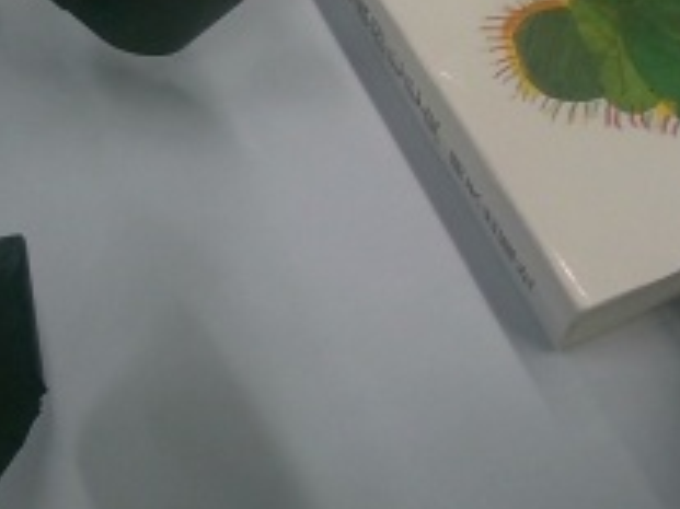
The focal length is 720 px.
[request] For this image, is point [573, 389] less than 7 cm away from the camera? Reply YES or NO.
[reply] NO.
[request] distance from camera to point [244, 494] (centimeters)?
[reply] Close to 9.9 cm.
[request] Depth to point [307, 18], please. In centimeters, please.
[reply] Roughly 13.5 cm.
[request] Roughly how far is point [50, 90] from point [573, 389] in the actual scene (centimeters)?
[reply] Estimated: 10.6 cm.
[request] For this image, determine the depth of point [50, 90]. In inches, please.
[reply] Close to 5.2 in.
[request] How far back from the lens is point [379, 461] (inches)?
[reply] Roughly 3.9 in from the viewpoint.
